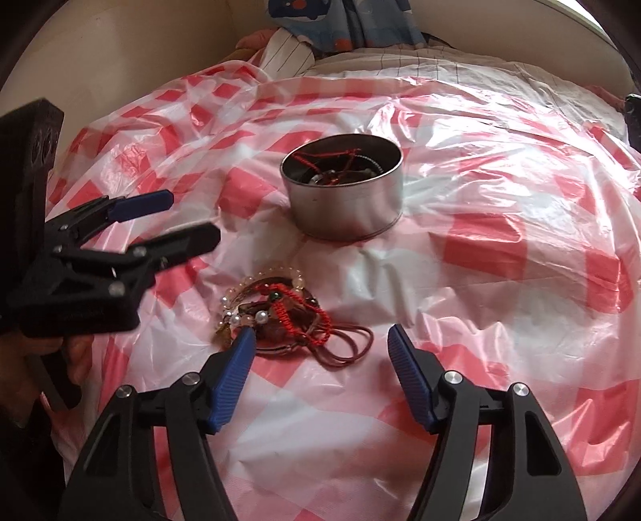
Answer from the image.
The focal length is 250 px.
Operator: How far apart, point to point, are the surface at [330, 284] and the sheet located at [501, 249] (cm)? Answer in JSON.
Robot: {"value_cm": 11.2}
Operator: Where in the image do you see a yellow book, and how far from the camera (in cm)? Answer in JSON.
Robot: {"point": null, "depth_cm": null}
Operator: Tell me how far it is between the tin located at [343, 192] and the surface at [372, 420]. Answer in cm. Answer in JSON.
Robot: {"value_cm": 13.0}
